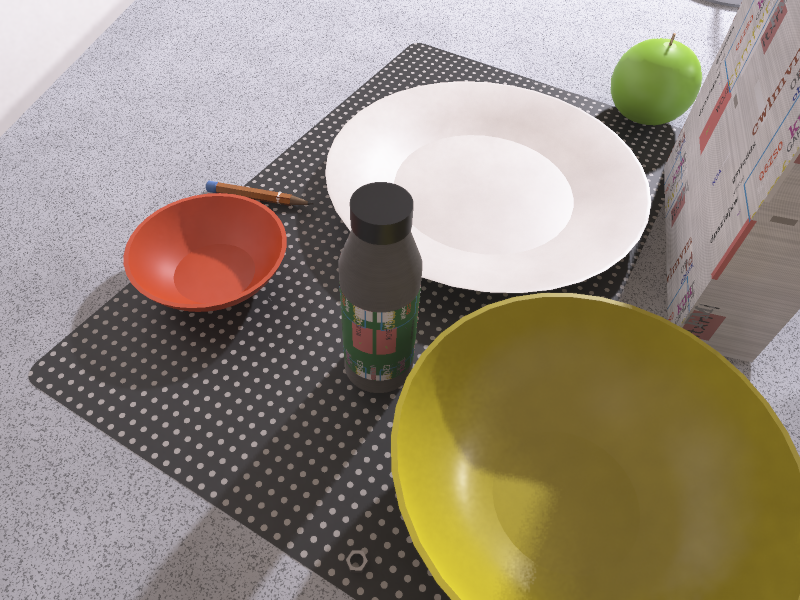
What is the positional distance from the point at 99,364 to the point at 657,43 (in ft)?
1.68

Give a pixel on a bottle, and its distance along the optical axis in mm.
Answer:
[380,288], 299 mm

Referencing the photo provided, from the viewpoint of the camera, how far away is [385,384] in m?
0.37

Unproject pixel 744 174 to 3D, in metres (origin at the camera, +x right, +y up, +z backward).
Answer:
(0.195, 0.071, -0.341)

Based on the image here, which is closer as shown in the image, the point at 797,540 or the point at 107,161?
the point at 797,540

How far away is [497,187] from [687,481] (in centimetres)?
26.6

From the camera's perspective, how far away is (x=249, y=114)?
555mm

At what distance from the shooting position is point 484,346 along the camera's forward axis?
1.148 ft

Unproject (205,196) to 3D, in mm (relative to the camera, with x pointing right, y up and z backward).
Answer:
(-141, 75, -437)

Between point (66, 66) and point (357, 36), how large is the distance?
31.1cm

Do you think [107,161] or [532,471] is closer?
[532,471]

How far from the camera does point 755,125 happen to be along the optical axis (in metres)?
0.34

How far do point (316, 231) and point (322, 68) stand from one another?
0.23 metres

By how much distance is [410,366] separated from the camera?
374 mm

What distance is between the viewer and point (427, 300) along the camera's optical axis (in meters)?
0.42

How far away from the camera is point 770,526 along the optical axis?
28.7cm

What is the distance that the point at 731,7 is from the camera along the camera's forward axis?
2.394 ft

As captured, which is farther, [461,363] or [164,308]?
[164,308]

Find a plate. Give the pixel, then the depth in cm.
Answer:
(497, 183), 50.0 cm
